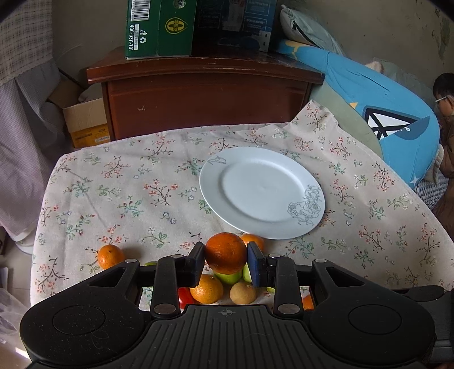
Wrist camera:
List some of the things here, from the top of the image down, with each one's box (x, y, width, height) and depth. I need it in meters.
1. dark blue box: [196, 0, 80, 52]; 0.447 m
2. light grey pillow: [280, 5, 65, 51]; 0.395 m
3. brown wooden cabinet: [87, 45, 237, 95]; 0.370 m
4. brown cardboard box: [63, 98, 47, 50]; 0.433 m
5. white plate: [199, 147, 126, 92]; 0.331 m
6. green fruit: [243, 263, 9, 20]; 0.221 m
7. green fruit: [214, 270, 28, 15]; 0.215 m
8. brown round fruit: [230, 281, 27, 24]; 0.203 m
9. red fruit: [178, 287, 18, 22]; 0.198 m

